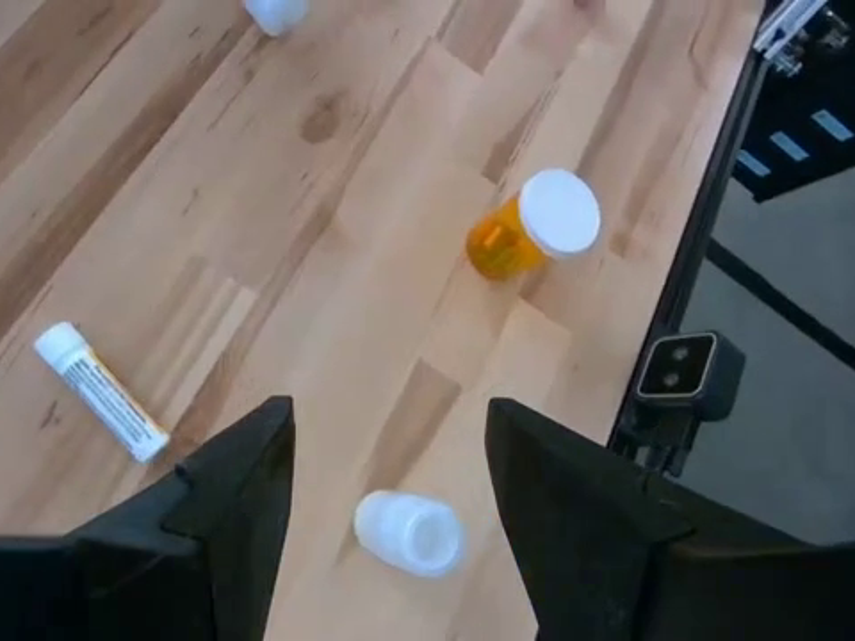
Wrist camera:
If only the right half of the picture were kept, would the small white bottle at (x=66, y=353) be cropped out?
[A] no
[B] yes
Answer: [B]
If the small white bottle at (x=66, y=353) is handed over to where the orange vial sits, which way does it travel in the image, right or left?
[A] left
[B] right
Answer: [B]
